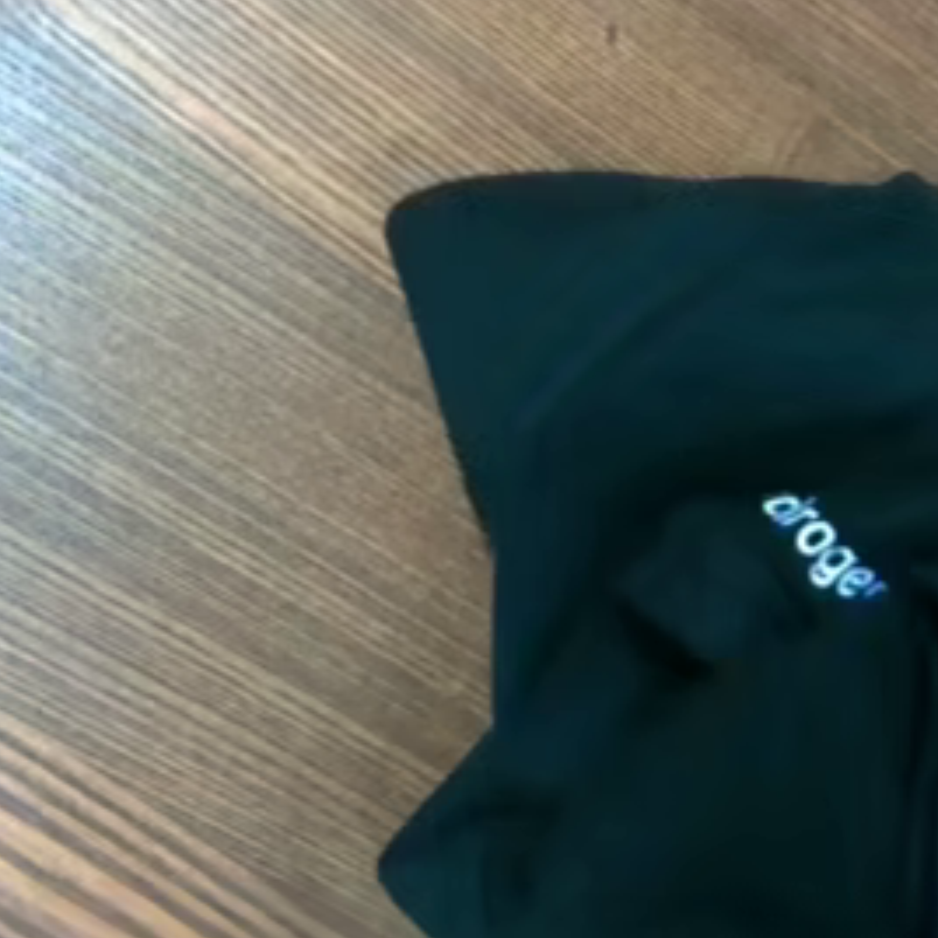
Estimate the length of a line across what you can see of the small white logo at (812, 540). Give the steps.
Real size ~ 2.5 cm
Opposite edges: (778, 499), (858, 596)
Size in the image = sqrt((858 - 778)**2 + (596 - 499)**2) = 126 px
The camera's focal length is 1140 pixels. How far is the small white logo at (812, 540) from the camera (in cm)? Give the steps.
Depth = focal length * real size / size in the image = 1140 * 2.5 / 126 = 22.6 cm
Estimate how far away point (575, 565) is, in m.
0.237
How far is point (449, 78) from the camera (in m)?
0.264
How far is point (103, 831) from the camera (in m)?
0.231
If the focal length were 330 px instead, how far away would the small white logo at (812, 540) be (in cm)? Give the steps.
Depth = focal length * real size / size in the image = 330 * 2.5 / 126 = 6.5 cm
